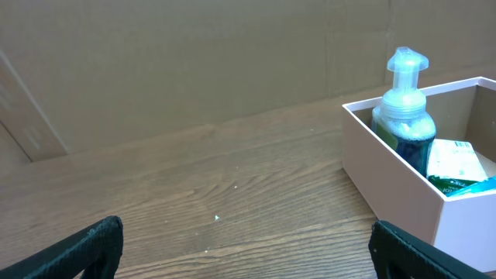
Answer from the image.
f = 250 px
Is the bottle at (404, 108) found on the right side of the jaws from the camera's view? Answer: yes
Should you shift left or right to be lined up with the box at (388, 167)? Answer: right
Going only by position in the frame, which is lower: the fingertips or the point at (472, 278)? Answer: the point at (472, 278)
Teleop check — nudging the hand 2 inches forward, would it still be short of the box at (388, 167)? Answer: yes
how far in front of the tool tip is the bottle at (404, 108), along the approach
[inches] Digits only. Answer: 7.0
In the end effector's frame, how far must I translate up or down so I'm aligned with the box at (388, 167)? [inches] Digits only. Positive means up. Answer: -2.3
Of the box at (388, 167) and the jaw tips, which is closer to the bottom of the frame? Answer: the jaw tips
